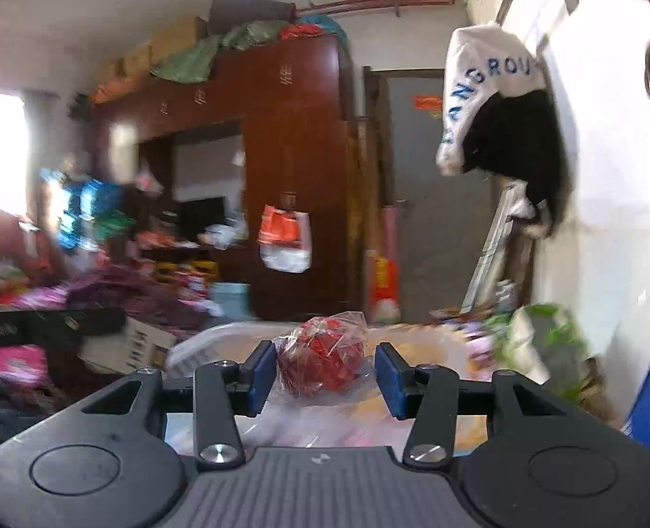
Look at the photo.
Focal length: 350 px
From the camera's point of view, is the spot at 139,40 or the spot at 473,114 farther away? Answer: The spot at 139,40.
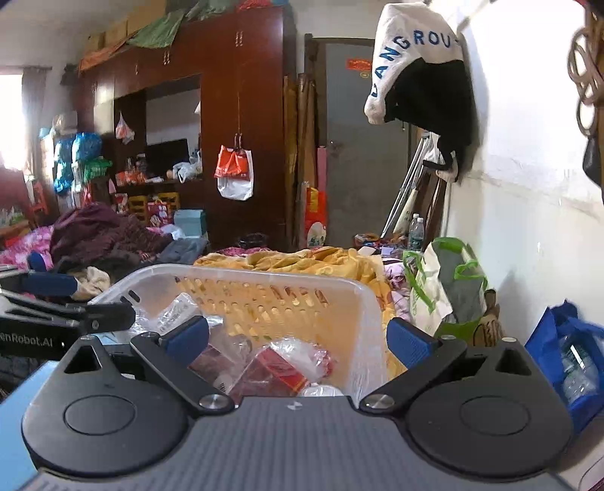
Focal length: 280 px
From the camera's point of view, is the spot at 333,146 or the spot at 496,210 farther away? Answer: The spot at 333,146.
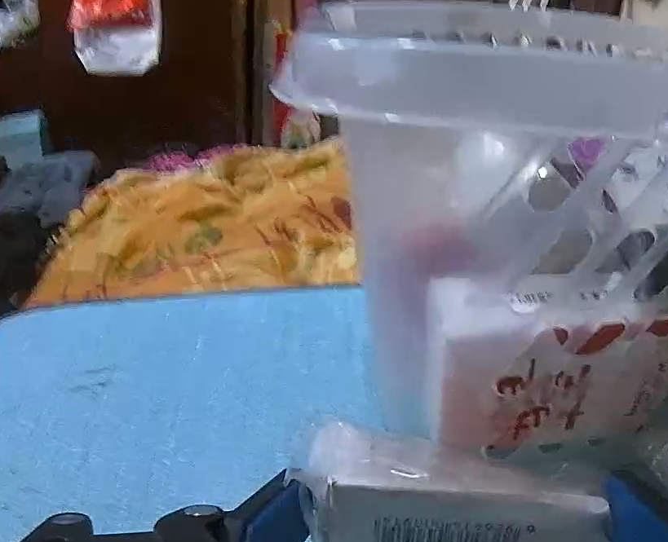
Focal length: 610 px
From the camera's point of view, is the spot at 90,503 or the spot at 651,95 farther away? Answer: The spot at 90,503.
